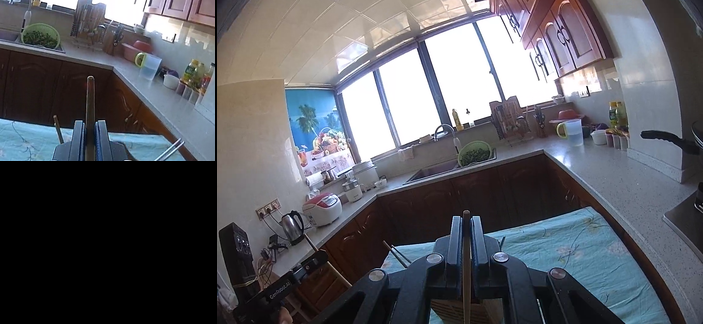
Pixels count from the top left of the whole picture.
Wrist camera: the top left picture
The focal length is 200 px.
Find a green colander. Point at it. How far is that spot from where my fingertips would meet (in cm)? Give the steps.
Where the fingertips would meet: pixel (89, 127), depth ≈ 13.1 cm
Green colander: pixel (40, 37), depth ≈ 146.9 cm
Ahead = object depth - fingertip depth = 146.9 - 13.1 = 133.8 cm
Right of the fingertips ≈ -37.9 cm
Down from the fingertips ≈ -32.9 cm
Total distance = sqrt(ahead^2 + right^2 + down^2) = sqrt(133.8^2 + (-37.9)^2 + (-32.9)^2) = 142.9 cm
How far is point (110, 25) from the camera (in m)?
1.686
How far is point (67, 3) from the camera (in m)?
1.827
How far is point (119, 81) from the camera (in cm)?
127.5
